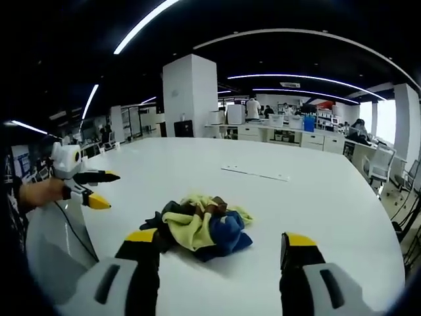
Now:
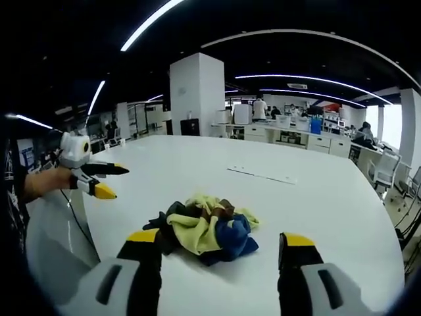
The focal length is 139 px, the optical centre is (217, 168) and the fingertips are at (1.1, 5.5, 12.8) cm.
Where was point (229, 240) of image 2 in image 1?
[222, 235]
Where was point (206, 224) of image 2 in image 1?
[200, 221]
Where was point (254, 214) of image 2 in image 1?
[247, 211]
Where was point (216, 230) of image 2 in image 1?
[210, 226]
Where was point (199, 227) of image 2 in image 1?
[193, 224]
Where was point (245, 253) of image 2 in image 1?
[239, 248]
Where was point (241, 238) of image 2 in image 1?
[234, 233]
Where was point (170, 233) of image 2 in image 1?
[166, 231]
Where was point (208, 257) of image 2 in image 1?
[203, 253]
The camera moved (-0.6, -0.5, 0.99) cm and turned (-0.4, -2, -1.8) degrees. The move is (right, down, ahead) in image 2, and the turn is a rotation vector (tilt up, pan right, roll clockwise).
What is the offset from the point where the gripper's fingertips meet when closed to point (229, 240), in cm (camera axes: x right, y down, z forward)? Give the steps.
Same point in image 1: (222, 235)
Lens distortion: small
Corrected for the turn = (222, 235) rotated by (0.4, 2, 1.8) degrees = (225, 234)
Disparity in y = 234 - 240 = -6 px, too small to triangulate
Estimated depth ≈ 19.5 cm
Right of the camera ≈ 1.8 cm
Down from the camera ≈ 11.2 cm
Offset = (right, down, depth) - fingertips = (1.8, 11.2, 19.5) - (1.1, 5.5, 12.8) = (0.7, 5.7, 6.7) cm
Between the fingers? no
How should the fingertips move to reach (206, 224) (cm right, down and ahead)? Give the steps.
Same point in image 1: (200, 221)
Lens distortion: small
Corrected for the turn = (200, 221) rotated by (0.4, 2, 1.8) degrees = (203, 219)
Disparity in y = 219 - 224 = -5 px, too small to triangulate
Estimated depth ≈ 22.6 cm
Right of the camera ≈ -1.9 cm
Down from the camera ≈ 9.7 cm
Offset = (right, down, depth) - fingertips = (-1.9, 9.7, 22.6) - (1.1, 5.5, 12.8) = (-3.0, 4.2, 9.8) cm
Between the fingers? no
